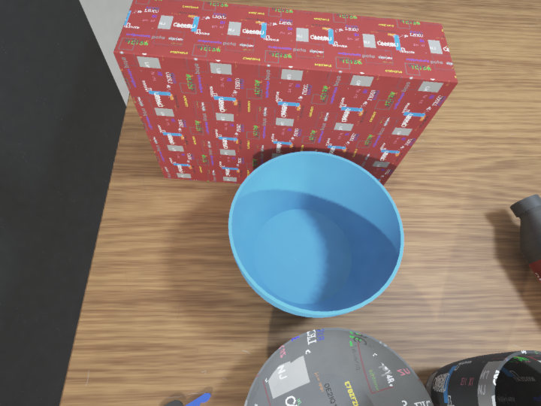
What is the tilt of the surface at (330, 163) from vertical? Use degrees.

3 degrees

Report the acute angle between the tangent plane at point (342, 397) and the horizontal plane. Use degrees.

0 degrees

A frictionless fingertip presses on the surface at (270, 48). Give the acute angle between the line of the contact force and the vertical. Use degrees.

0 degrees

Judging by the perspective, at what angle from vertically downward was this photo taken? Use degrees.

27 degrees

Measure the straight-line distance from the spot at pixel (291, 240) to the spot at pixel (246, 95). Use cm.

16.8 centimeters

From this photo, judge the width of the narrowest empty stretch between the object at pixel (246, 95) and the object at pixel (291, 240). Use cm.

0.7 centimeters

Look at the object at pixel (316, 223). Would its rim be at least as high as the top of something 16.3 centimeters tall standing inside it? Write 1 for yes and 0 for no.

0

